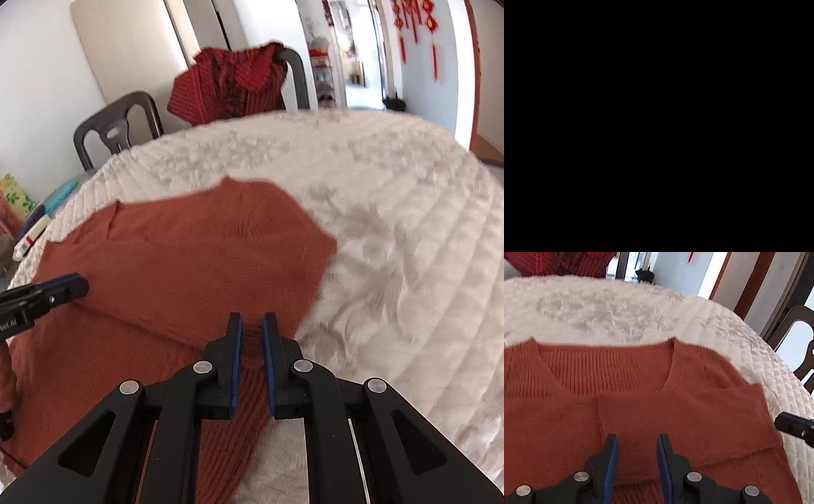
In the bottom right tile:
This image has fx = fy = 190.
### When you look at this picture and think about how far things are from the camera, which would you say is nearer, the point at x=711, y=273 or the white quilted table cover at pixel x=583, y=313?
The white quilted table cover at pixel x=583, y=313, by the look of it.

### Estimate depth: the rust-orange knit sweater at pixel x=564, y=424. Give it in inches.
Roughly 4.8 inches.

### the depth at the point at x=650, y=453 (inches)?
Estimated at 5.0 inches.

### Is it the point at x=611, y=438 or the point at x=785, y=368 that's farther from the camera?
Probably the point at x=785, y=368.

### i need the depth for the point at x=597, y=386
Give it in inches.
Roughly 6.5 inches.

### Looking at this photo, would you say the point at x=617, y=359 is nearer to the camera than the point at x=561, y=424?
nope

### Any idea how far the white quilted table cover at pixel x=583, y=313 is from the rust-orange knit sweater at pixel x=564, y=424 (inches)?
Estimated: 7.8 inches.

